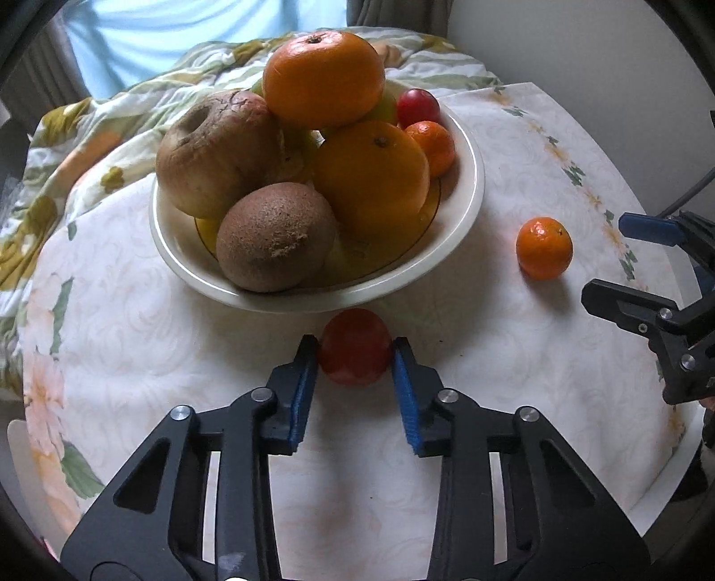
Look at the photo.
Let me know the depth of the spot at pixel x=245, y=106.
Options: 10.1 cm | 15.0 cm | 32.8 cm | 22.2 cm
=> 10.1 cm
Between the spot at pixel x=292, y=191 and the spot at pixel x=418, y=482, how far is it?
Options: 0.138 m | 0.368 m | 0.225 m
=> 0.138 m
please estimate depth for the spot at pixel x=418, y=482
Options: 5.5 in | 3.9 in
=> 3.9 in
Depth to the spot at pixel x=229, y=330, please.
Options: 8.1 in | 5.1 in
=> 5.1 in
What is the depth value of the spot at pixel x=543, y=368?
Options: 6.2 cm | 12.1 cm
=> 12.1 cm
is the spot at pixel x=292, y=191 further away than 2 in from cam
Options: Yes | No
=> Yes
